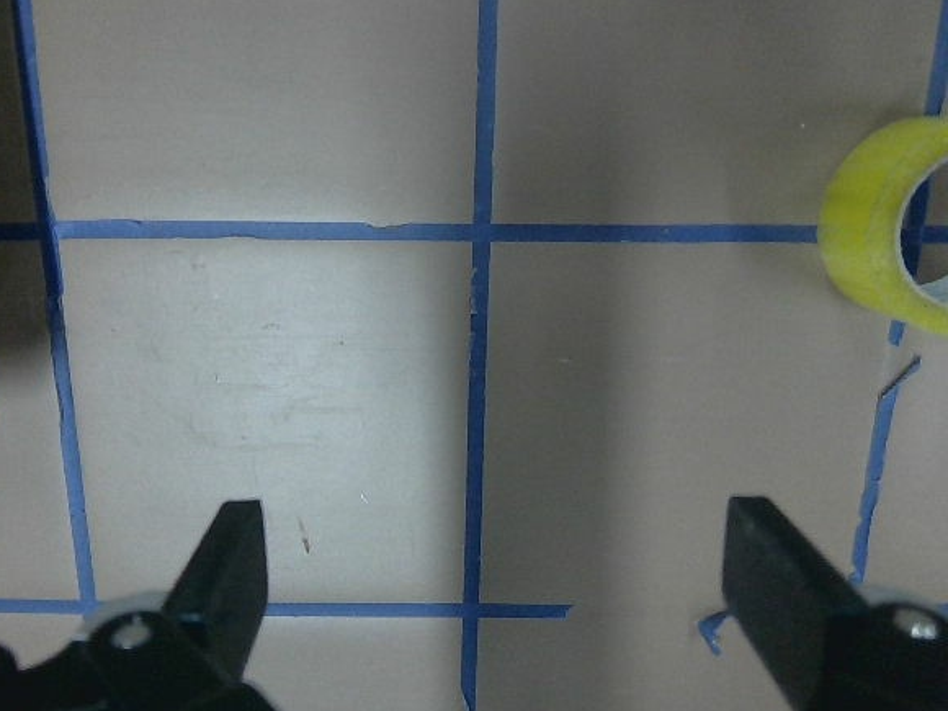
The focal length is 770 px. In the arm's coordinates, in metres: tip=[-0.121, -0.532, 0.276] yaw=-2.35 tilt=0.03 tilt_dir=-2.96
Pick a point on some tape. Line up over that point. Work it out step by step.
Tape: at (870, 193)
Going straight down, the gripper lands at: (459, 292)
Offset right in the image ≈ 0.203 m
Offset up in the image ≈ 0.052 m
Image right, in the arm's axes = (cos(yaw), sin(yaw)) = (cos(-2.35), sin(-2.35)) = (-0.703, -0.711)
Image up, in the arm's axes = (-sin(yaw), cos(yaw)) = (0.711, -0.703)
Move = offset right · image right + offset up · image up = 0.203 · (-0.703, -0.711) + 0.052 · (0.711, -0.703) = (-0.106, -0.181) m
Target = tip + move = (-0.121, -0.532) + (-0.106, -0.181) = (-0.227, -0.713) m
Length of the move = √((-0.106)² + (-0.181)²) = 0.210 m
Lined up to begin with (within 0.02 m)? 0.210 ≥ 0.02, so no
